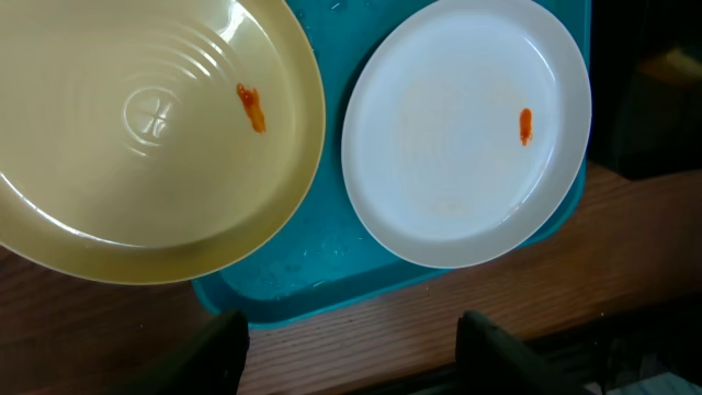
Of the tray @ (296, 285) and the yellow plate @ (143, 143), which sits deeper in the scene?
the tray

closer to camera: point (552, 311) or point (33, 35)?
point (33, 35)

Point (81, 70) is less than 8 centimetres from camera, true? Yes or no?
no

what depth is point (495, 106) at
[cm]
approximately 25.6 centimetres

